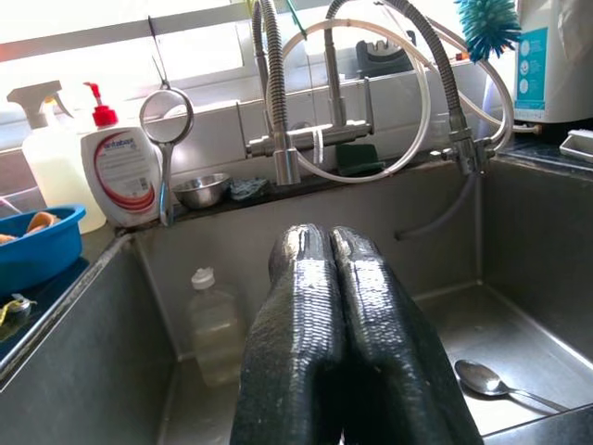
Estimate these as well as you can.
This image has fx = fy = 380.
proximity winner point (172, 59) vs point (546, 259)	point (546, 259)
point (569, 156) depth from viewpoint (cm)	43.8
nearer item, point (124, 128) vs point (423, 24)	point (423, 24)
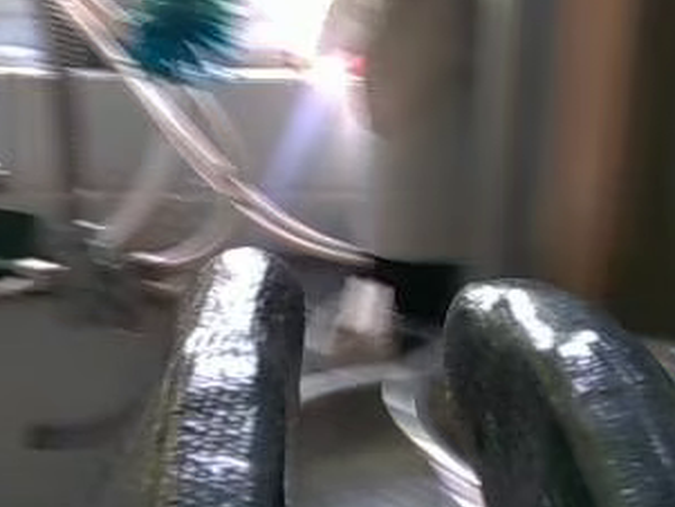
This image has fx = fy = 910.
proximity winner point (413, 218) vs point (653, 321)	point (653, 321)
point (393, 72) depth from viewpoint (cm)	48.1
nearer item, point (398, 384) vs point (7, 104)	point (398, 384)
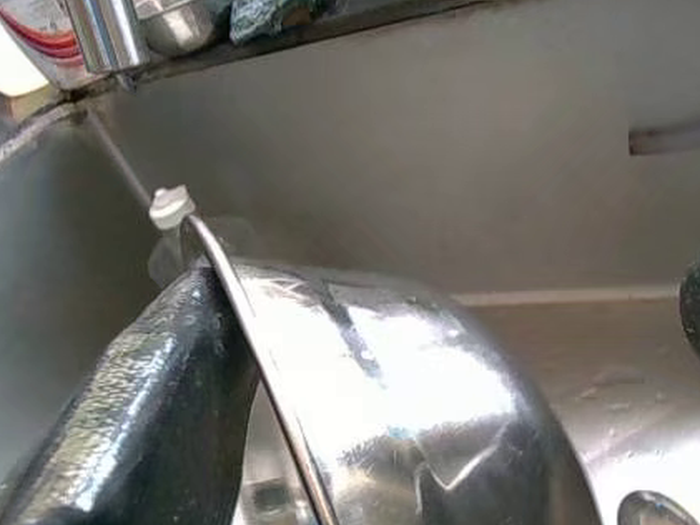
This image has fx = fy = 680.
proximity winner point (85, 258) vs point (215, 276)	point (215, 276)
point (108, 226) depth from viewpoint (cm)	53.0
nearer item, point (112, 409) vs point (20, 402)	point (112, 409)
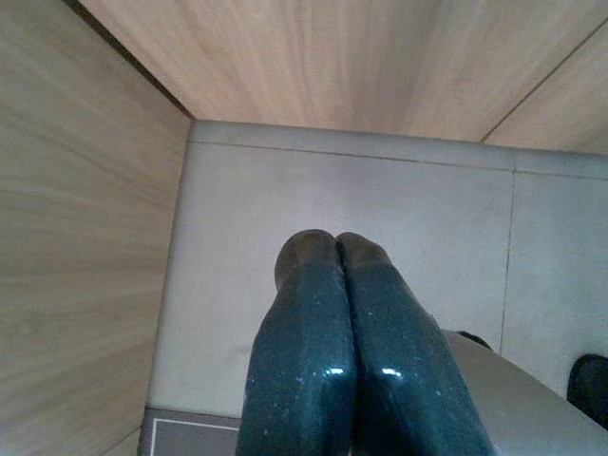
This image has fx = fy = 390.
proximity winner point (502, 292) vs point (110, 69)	point (110, 69)
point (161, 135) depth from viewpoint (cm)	59.7
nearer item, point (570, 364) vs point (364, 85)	point (364, 85)
